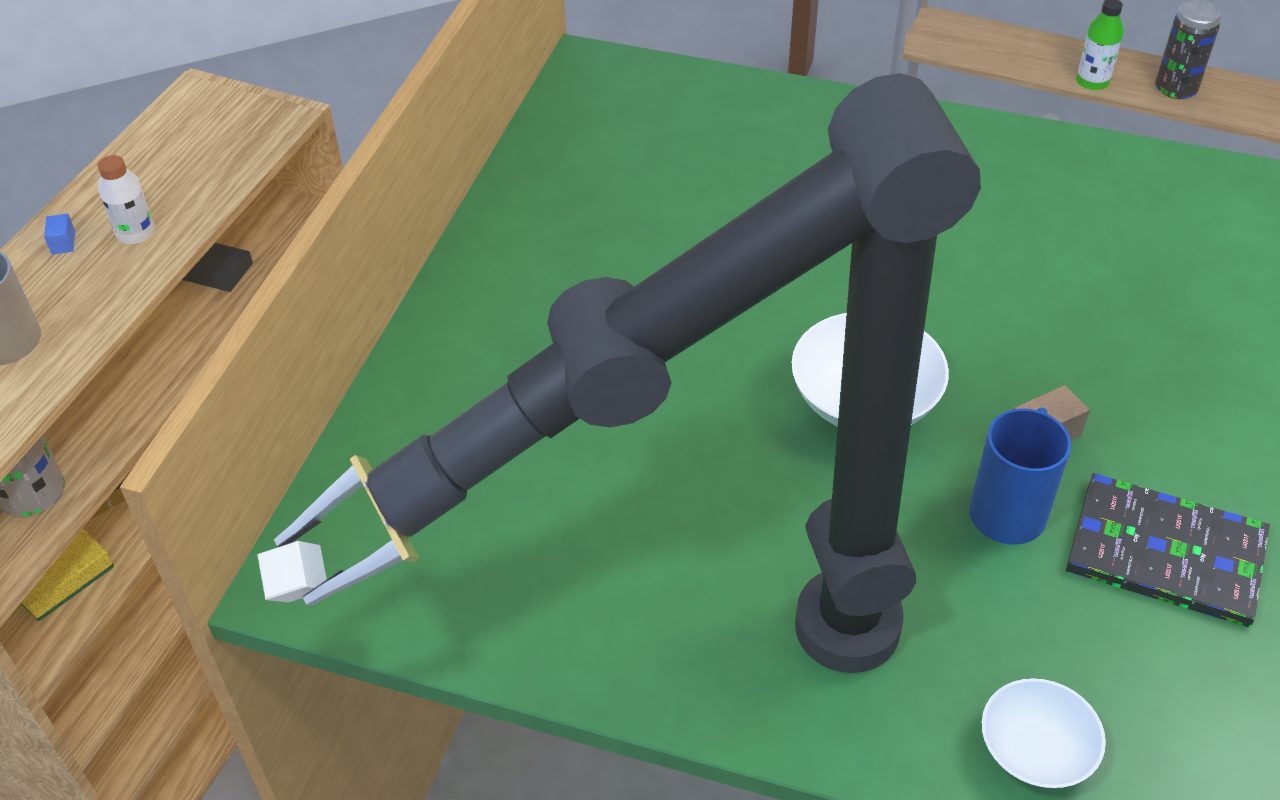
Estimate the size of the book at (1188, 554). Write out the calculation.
Real size ≈ 17.3 cm
Edges: (1078, 523), (1261, 576)
Size in the image = sqrt((1261 - 1078)^2 + (576 - 523)^2) = 191 px
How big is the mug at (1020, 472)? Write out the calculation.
Real size ≈ 13.3 cm
Edges: (1002, 542), (1037, 410)
Size in the image = sqrt((1037 - 1002)^2 + (542 - 410)^2) = 137 px
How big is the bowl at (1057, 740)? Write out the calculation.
Real size ≈ 10.5 cm
Edges: (986, 704), (1100, 762)
Size in the image = sqrt((1100 - 986)^2 + (762 - 704)^2) = 128 px
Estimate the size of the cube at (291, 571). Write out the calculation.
Real size ≈ 4.6 cm
Edges: (261, 577), (323, 565)
Size in the image = sqrt((323 - 261)^2 + (577 - 565)^2) = 63 px
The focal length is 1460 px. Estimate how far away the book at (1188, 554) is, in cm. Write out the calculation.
Depth = focal length * real size / size in the image = 1460 * 17.3 / 191 = 132.2 cm
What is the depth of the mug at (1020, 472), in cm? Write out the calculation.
Depth = focal length * real size / size in the image = 1460 * 13.3 / 137 = 141.7 cm
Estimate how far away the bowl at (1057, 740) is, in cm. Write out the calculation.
Depth = focal length * real size / size in the image = 1460 * 10.5 / 128 = 119.8 cm
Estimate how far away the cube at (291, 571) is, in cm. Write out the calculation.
Depth = focal length * real size / size in the image = 1460 * 4.6 / 63 = 106.6 cm
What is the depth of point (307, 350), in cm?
145.2
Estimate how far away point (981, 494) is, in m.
1.403
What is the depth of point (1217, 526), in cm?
141.4
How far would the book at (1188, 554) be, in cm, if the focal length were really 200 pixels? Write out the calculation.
Depth = focal length * real size / size in the image = 200 * 17.3 / 191 = 18.1 cm
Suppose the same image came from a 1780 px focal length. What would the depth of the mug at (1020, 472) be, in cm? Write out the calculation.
Depth = focal length * real size / size in the image = 1780 * 13.3 / 137 = 172.8 cm
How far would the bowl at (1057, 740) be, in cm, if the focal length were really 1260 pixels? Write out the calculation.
Depth = focal length * real size / size in the image = 1260 * 10.5 / 128 = 103.4 cm
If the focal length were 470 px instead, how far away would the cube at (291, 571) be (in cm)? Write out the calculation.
Depth = focal length * real size / size in the image = 470 * 4.6 / 63 = 34.3 cm
